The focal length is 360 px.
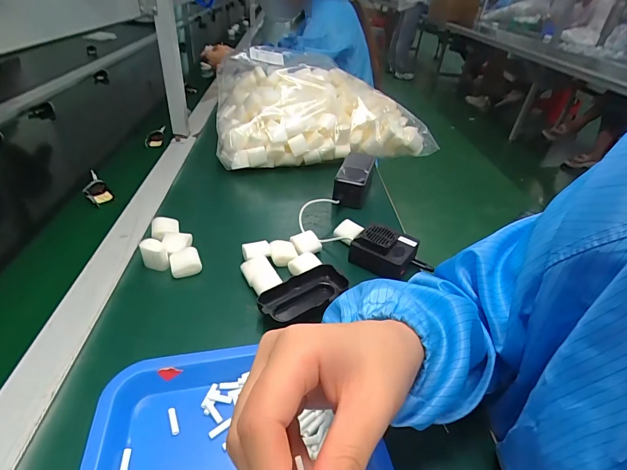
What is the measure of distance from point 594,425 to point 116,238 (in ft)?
1.784

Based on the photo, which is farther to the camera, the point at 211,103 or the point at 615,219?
the point at 211,103

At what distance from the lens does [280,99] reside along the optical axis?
0.725 meters

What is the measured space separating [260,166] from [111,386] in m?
0.487

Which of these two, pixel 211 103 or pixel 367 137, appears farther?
pixel 211 103

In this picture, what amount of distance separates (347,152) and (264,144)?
18.3 cm

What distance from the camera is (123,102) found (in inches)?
54.00

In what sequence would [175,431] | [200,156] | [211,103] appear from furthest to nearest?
1. [211,103]
2. [200,156]
3. [175,431]

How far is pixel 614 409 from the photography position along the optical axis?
0.639 feet

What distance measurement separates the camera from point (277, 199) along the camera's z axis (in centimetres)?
66.8

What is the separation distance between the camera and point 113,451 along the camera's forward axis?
289 millimetres

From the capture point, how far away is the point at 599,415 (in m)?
0.199

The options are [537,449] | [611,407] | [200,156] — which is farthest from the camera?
[200,156]

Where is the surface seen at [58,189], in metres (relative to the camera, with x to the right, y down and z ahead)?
(-1.161, -0.209, 1.636)

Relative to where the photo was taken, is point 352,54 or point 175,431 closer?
point 175,431

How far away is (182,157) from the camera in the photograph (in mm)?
843

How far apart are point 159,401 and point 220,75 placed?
1.010 m

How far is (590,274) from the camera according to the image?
22.2 cm

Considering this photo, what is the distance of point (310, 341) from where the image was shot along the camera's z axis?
0.501ft

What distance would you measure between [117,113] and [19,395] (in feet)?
4.448

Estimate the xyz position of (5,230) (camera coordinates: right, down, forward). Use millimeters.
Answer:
(-869, -13, 1016)

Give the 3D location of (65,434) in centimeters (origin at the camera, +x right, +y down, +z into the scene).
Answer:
(-21.1, 17.0, 30.5)

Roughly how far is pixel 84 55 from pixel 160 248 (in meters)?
1.599
